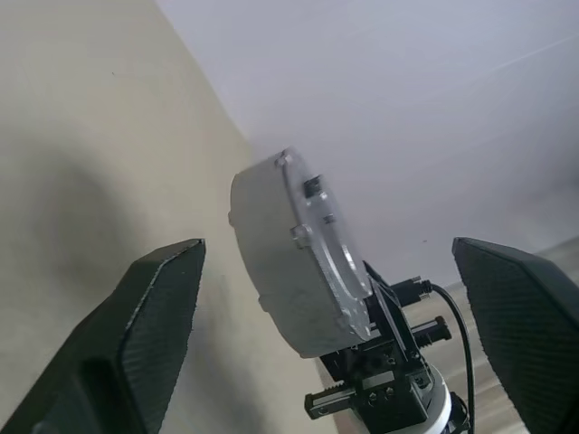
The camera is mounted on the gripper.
### What's the range from the camera to the spot at pixel x=257, y=262?
Roughly 125 mm.

### Is the spot at pixel x=396, y=384 at less than 100 mm from the camera? True or false?
False.

### How far away from the viewer does the spot at pixel x=221, y=322 sit?
Roughly 276 mm.

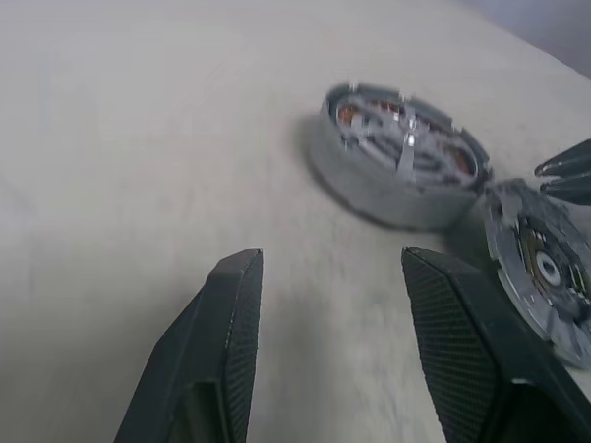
### What's the range from the camera to the spot at pixel x=585, y=190?
Roughly 170 mm.

### Is the spot at pixel x=401, y=229 at less than 120 mm from the camera? True or false?
False.

### How far away from the viewer does the dark notched lid @ x=543, y=271 sit?
Roughly 175 mm.

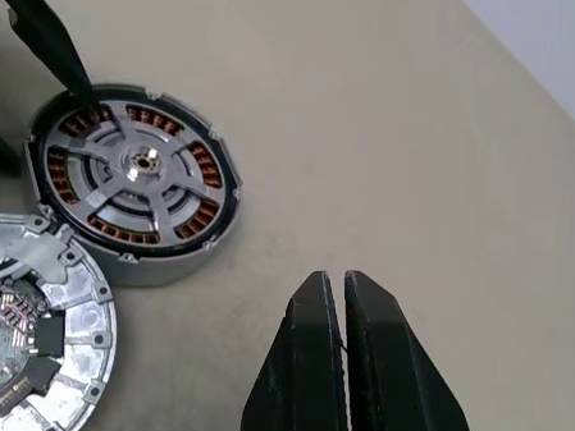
### What's the range from the camera to the spot at pixel x=176, y=288?
Roughly 220 mm.

### Is the spot at pixel x=460, y=115 at less than 1000 mm from the camera? True or false?
True.

### How far away from the viewer does the spot at pixel x=214, y=306 sit?
Roughly 224 mm.

